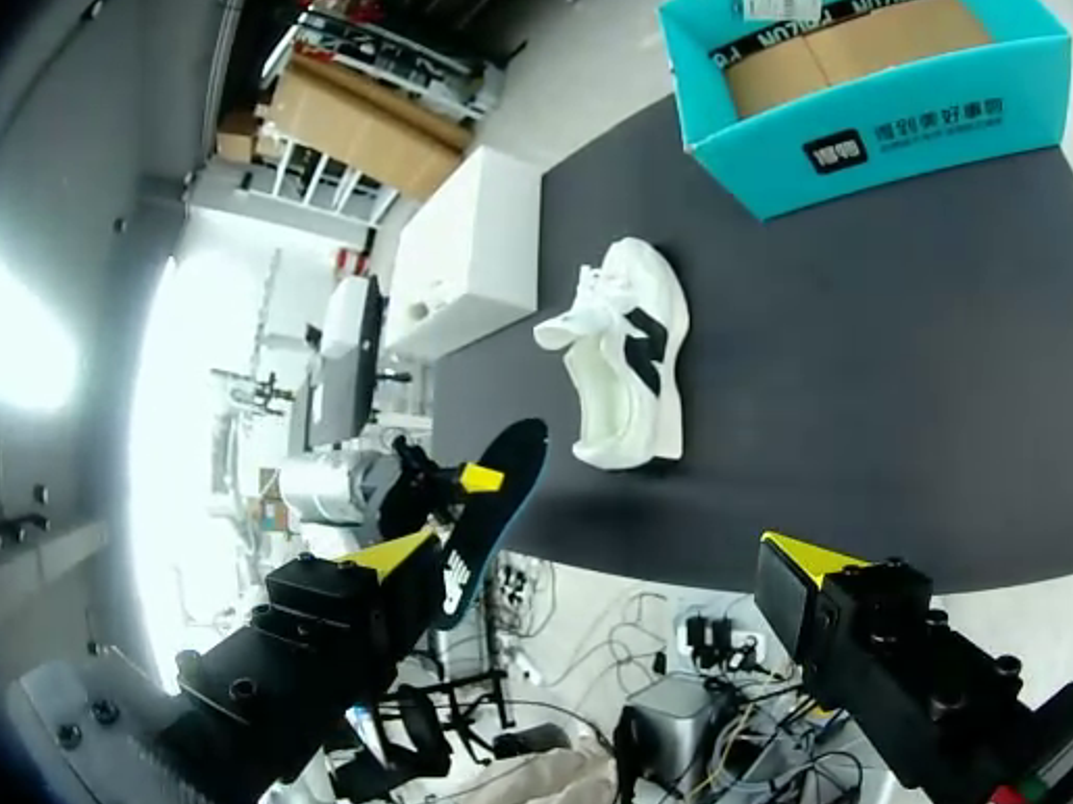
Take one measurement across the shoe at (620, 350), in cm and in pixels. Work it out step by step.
True size ≈ 23.4 cm
Endpoints: (593, 268), (656, 456)
Apparent size = √((656 − 593)² + (456 − 268)²) = 198 px
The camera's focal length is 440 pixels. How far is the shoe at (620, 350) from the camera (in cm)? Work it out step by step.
Distance = focal length × true size ÷ apparent size = 440 × 23.4 ÷ 198 = 52.0 cm
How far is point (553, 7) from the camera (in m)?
2.848
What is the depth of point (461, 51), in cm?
283.4
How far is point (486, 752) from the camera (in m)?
1.925
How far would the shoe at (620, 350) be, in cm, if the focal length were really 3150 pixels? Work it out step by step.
Distance = focal length × true size ÷ apparent size = 3150 × 23.4 ÷ 198 = 372.3 cm
